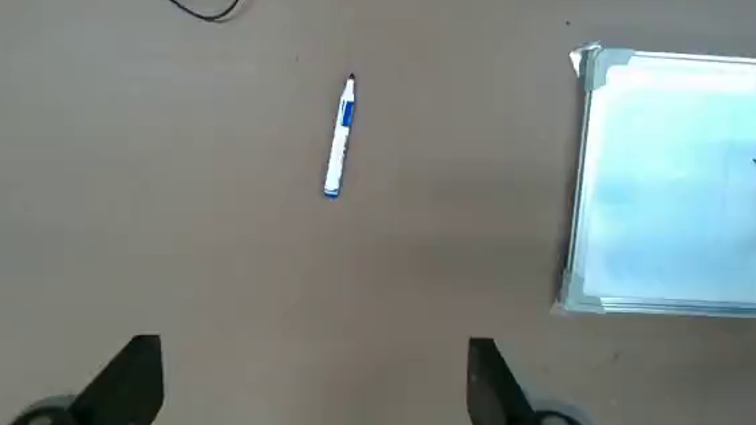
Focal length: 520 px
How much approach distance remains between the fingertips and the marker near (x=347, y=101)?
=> Around 41.9cm
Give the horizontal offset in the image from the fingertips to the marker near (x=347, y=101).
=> Right: 0.4cm
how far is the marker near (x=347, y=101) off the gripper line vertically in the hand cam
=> Up: 7.9cm
